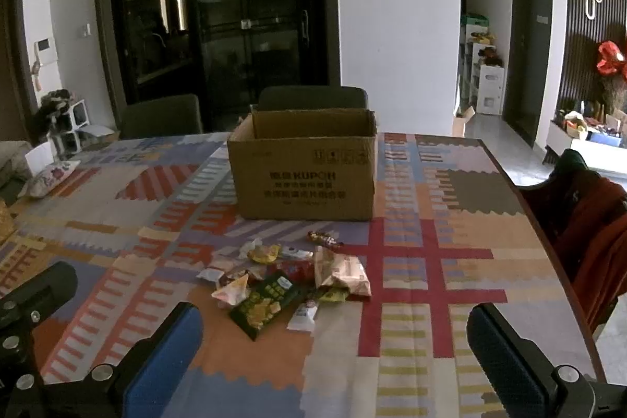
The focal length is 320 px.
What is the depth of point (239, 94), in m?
1.763
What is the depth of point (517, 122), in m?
3.043
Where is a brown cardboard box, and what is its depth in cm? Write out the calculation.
Position in the image: (297, 163)
Edge pixels: (230, 164), (374, 164)
Span in pixels = 374 - 230 = 144 px
Physical span: about 22.5 cm
Distance = focal length * physical span / span in pixels = 320 * 22.5 / 144 = 50.0 cm
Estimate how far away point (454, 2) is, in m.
1.251
